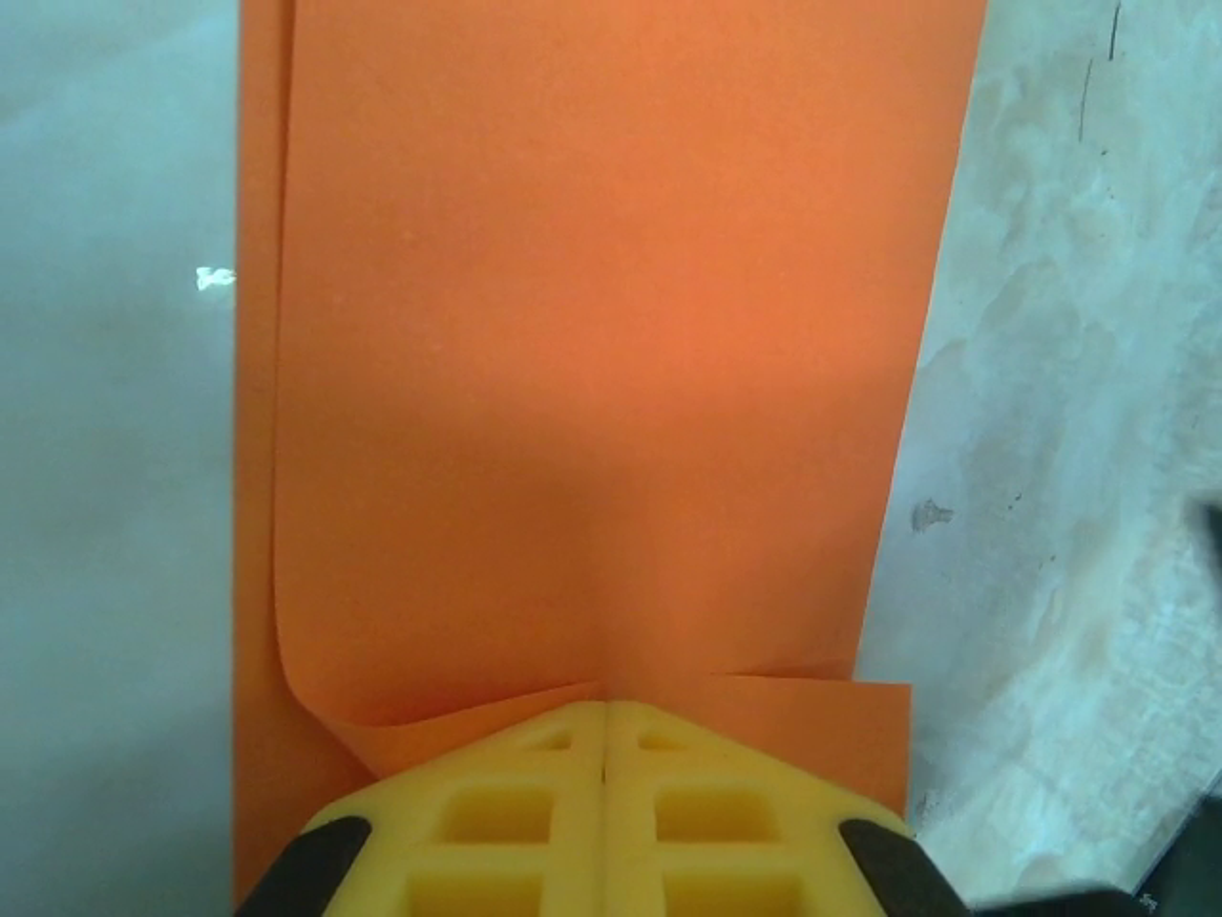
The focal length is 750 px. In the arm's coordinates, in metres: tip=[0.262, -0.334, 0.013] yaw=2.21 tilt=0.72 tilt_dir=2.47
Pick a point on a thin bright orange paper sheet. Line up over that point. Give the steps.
Thin bright orange paper sheet: at (604, 266)
Going straight down, the gripper lands at: (601, 736)
Error right in the picture ~ 0.000 m
Error up in the picture ~ 0.057 m
Picture right, in the arm's axes = (cos(yaw), sin(yaw)) = (cos(2.21), sin(2.21)) = (-0.597, 0.803)
Picture up, in the arm's axes = (-sin(yaw), cos(yaw)) = (-0.803, -0.597)
Move = error right * picture right + error up * picture up = 0.000 * (-0.597, 0.803) + 0.057 * (-0.803, -0.597) = (-0.046, -0.034) m
Target = tip + move = (0.262, -0.334) + (-0.046, -0.034) = (0.216, -0.368) m
Length of the move = sqrt((-0.046)**2 + (-0.034)**2) = 0.057 m
Lined up to begin with (within 0.02 m)? 0.057 >= 0.02, so no
